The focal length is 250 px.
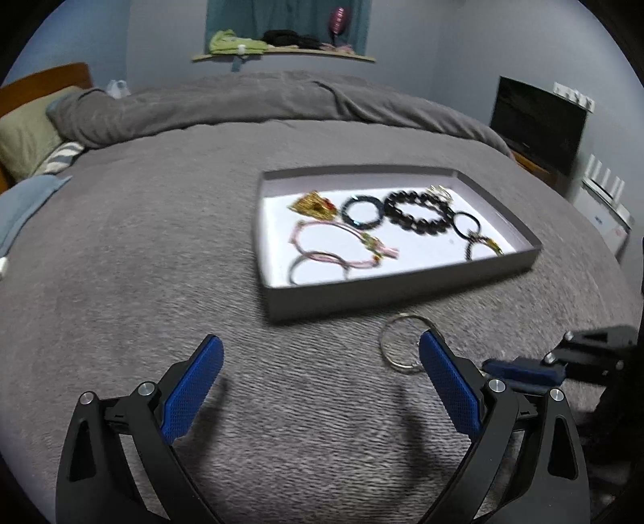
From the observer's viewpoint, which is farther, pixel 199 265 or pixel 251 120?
pixel 251 120

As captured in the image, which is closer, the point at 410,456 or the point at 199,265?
the point at 410,456

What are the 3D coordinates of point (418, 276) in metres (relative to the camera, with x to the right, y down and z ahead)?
(0.066, 0.007, 0.162)

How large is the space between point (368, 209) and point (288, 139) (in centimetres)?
31.6

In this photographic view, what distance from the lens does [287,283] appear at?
192 millimetres

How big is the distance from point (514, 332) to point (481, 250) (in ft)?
0.361

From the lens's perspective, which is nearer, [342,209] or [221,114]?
[342,209]

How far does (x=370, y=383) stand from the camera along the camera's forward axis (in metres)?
0.134

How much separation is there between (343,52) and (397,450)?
102.22 inches

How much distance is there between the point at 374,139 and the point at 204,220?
0.449 metres

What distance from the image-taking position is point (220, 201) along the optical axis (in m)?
0.281

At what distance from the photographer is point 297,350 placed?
14.9 cm

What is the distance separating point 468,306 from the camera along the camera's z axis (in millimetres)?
177

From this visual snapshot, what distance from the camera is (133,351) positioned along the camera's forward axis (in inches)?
5.20

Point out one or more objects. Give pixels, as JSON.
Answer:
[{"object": "pink cord bracelet", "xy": [334, 246]}]

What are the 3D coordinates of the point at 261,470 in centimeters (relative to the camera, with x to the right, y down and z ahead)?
(-3.0, 10.1, 8.9)

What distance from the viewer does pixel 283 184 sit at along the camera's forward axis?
29.1 centimetres

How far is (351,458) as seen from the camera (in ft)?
0.324
